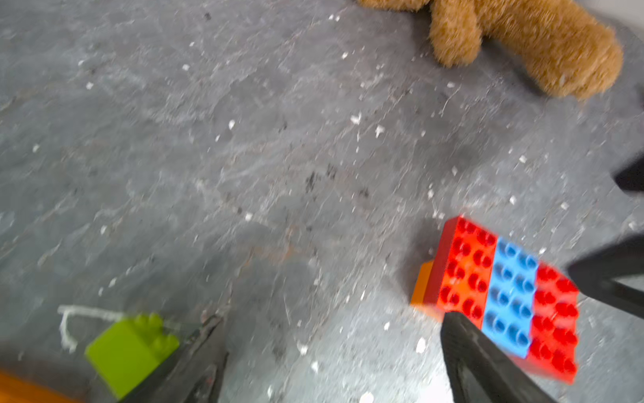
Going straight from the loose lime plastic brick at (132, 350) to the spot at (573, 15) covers 442 mm.
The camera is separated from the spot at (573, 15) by 242 mm.
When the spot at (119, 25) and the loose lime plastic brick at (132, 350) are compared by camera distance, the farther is the spot at (119, 25).
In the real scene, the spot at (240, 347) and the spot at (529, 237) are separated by 254 mm, point to point.
